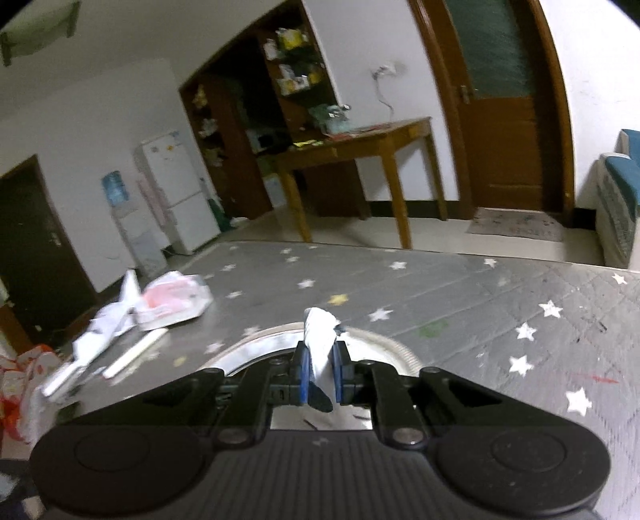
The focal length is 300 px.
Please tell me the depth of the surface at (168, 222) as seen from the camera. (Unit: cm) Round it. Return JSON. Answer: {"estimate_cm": 298}
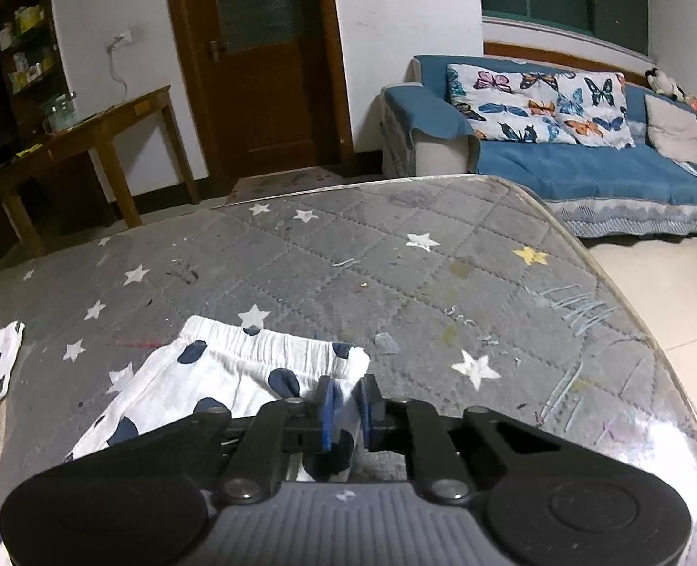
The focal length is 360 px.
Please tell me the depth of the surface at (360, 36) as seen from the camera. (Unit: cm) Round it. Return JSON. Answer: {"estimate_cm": 150}
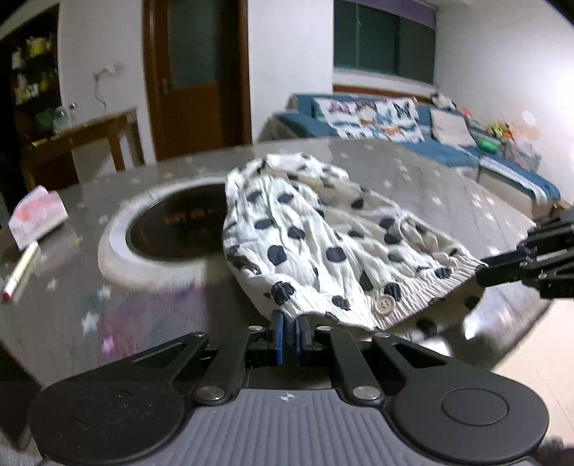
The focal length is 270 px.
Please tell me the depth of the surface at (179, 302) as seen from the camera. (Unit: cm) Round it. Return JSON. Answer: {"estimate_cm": 23}
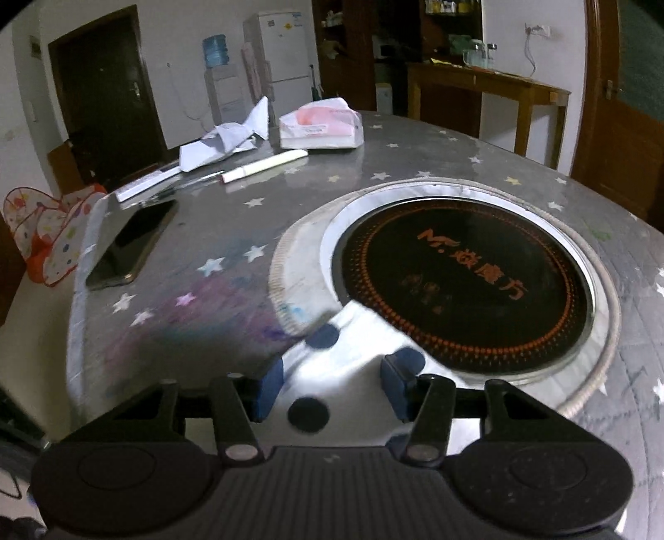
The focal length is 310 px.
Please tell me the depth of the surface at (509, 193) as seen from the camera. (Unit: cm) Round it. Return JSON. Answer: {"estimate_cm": 33}
